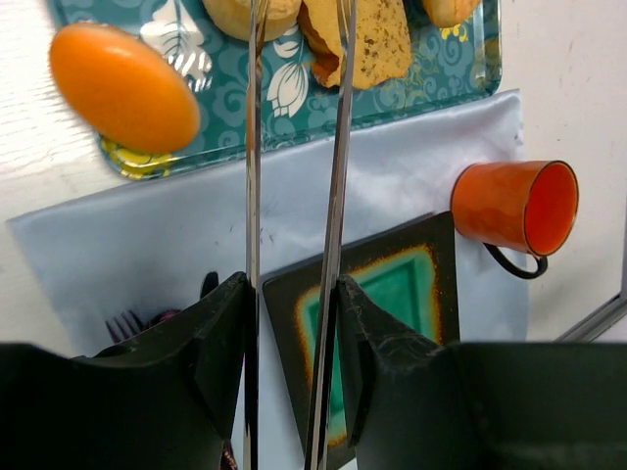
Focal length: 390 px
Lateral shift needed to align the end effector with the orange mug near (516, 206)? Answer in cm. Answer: right: 19.1 centimeters
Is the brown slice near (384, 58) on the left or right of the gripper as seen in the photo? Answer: right
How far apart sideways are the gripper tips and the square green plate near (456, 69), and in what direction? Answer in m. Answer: right: 0.149 meters
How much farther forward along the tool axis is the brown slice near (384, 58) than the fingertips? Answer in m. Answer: about 0.217 meters
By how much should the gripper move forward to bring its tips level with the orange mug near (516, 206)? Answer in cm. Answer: about 15.6 centimeters
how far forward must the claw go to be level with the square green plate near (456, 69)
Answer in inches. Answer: about 11.1 inches
